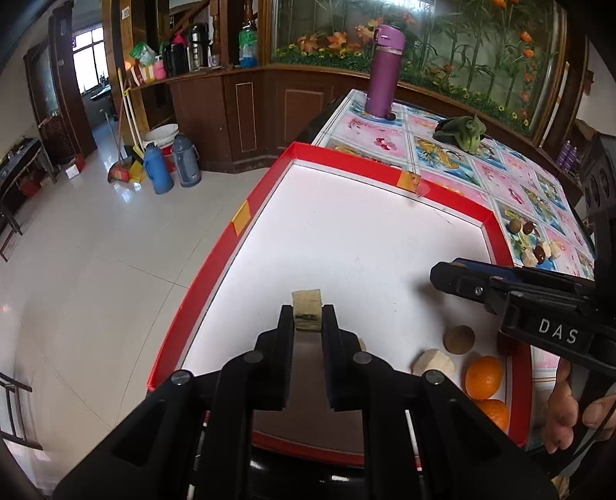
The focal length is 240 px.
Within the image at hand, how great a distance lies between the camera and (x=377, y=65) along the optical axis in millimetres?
366

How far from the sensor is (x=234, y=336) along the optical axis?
142mm

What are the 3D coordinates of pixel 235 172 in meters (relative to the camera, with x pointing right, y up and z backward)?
(-0.482, 0.560, -1.517)

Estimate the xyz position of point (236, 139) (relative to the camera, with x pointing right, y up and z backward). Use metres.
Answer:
(-0.440, 0.733, -1.354)

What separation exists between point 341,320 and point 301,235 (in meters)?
0.08

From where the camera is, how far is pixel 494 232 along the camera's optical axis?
21.5cm

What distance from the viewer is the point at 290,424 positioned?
4.43 inches

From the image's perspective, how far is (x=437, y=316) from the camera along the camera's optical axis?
0.16 metres

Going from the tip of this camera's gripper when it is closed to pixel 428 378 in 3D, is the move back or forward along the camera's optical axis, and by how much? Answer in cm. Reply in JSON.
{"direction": "back", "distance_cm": 7.0}

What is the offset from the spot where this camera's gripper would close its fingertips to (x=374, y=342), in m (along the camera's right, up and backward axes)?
(0.047, -0.025, -0.017)

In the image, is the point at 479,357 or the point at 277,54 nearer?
the point at 479,357

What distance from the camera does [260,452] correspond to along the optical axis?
0.10m

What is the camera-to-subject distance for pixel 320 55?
3.185 feet

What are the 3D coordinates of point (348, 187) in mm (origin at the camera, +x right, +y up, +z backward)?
(47, 72, -248)

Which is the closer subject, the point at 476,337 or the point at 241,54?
the point at 476,337

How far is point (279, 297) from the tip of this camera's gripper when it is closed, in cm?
3.7

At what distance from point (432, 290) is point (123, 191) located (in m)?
2.06

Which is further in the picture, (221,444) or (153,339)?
(153,339)

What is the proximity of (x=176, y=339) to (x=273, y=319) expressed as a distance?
0.212 feet

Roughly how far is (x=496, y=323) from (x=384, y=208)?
0.16 m

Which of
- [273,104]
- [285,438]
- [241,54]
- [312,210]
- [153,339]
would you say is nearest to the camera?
[285,438]

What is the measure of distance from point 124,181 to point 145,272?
3.678ft

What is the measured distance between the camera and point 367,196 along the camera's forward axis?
0.796ft

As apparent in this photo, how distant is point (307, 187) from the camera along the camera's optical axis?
0.24 metres

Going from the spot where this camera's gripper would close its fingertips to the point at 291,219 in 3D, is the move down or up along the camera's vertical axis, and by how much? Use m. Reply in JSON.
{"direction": "up", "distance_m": 0.065}

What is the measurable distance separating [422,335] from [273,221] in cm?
15.4

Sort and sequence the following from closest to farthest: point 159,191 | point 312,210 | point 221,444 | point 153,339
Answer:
1. point 221,444
2. point 312,210
3. point 153,339
4. point 159,191
